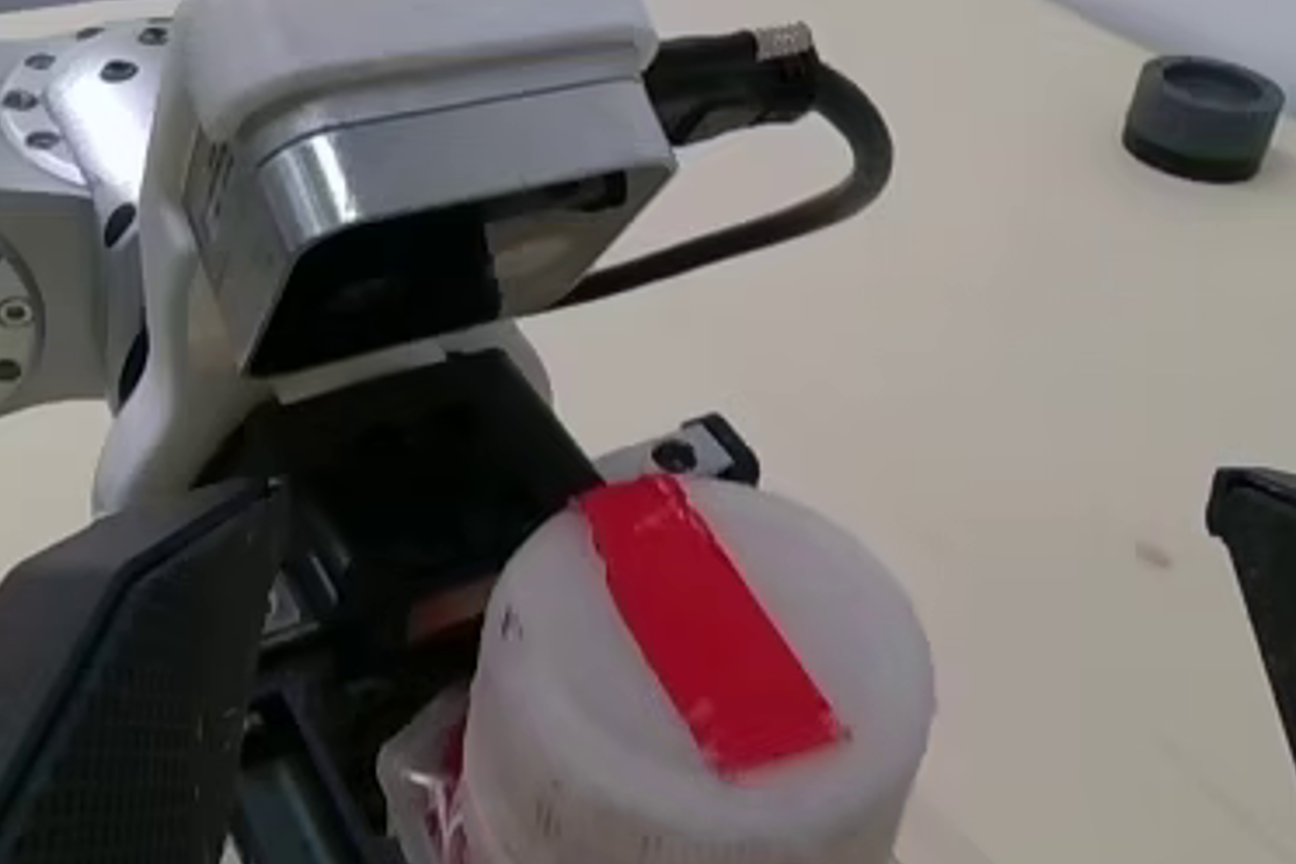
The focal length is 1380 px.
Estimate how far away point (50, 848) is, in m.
0.064
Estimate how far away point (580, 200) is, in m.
0.141
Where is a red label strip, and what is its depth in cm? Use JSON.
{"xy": [740, 684], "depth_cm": 11.3}
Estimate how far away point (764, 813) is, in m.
0.108
